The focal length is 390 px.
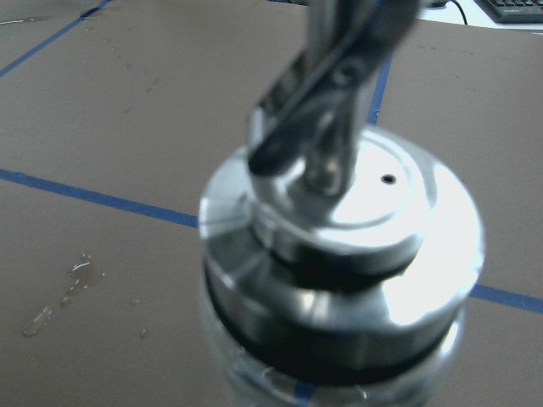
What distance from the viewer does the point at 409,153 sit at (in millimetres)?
146

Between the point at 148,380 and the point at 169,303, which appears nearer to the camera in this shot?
the point at 148,380

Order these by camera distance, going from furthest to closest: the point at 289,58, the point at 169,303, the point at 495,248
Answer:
the point at 289,58 > the point at 495,248 > the point at 169,303

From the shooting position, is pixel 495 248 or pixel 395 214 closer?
pixel 395 214

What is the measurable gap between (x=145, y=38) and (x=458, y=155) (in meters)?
0.385

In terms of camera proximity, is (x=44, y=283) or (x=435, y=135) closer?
(x=44, y=283)

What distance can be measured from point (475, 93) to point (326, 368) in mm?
362

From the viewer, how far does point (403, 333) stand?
0.127 m

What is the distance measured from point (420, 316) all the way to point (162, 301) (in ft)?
0.537

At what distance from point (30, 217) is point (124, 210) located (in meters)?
0.068

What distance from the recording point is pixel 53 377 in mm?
210

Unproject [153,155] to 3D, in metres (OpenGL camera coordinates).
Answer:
(-0.101, 0.040, -0.333)

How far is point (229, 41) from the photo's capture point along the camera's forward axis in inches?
18.81

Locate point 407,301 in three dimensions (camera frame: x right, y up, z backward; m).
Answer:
(0.044, -0.032, -0.128)

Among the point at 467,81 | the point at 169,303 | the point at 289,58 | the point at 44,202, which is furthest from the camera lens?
the point at 289,58

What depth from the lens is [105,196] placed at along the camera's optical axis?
0.301 m

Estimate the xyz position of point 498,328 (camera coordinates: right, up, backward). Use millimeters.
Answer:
(132, -74, -228)

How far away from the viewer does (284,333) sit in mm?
130

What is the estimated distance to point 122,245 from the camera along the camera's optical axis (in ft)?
0.884

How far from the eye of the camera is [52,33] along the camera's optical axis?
0.492m

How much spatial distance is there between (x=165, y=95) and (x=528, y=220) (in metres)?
0.337

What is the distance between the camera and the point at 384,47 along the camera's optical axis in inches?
3.45

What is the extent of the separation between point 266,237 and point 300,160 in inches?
1.15
